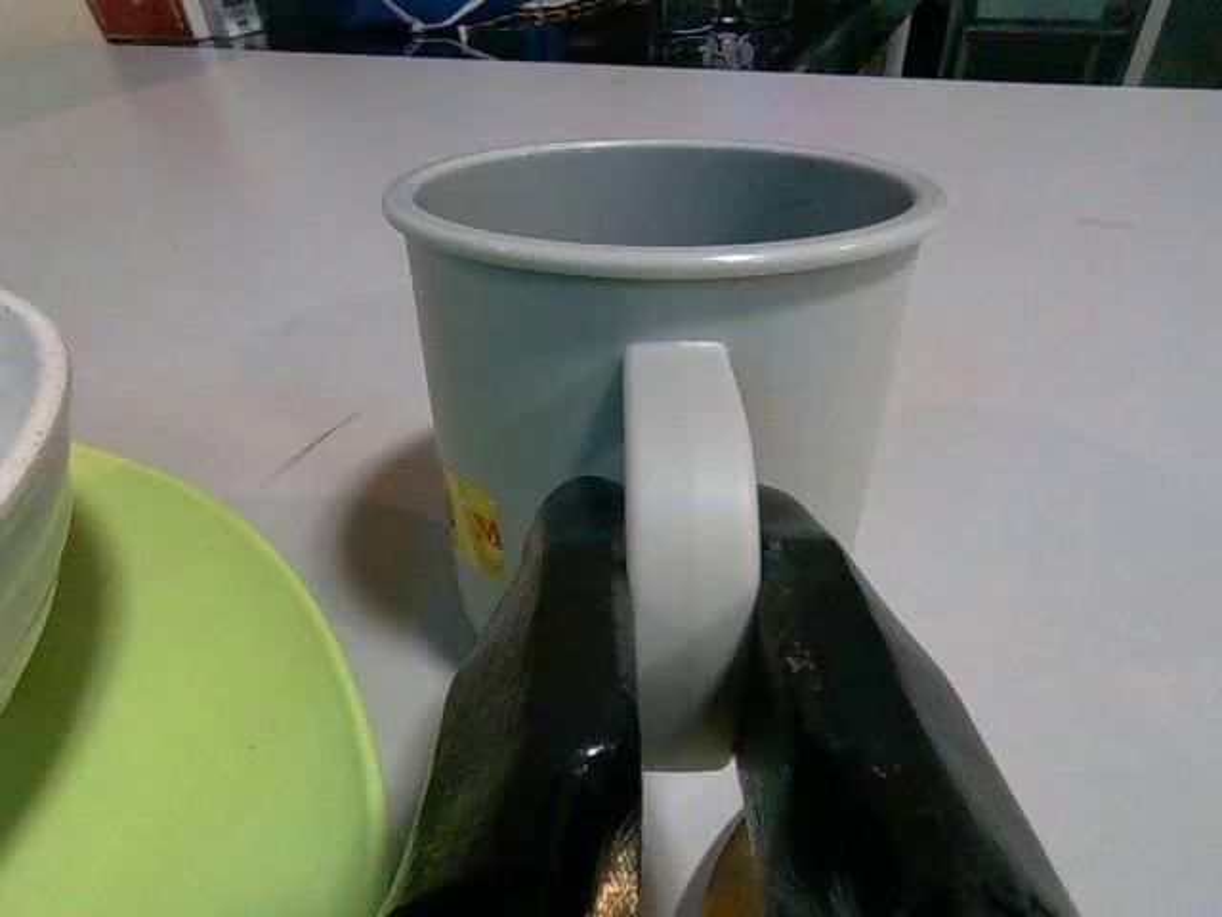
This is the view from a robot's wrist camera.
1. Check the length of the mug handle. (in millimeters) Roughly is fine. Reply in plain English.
Taking its longest dimension, the mug handle measures about 49 mm.
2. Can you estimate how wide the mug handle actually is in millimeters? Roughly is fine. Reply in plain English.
The span of the mug handle from edge to edge is 12 mm.
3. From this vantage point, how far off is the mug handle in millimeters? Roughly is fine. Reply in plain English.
The distance between the lens and the mug handle is 73 mm.
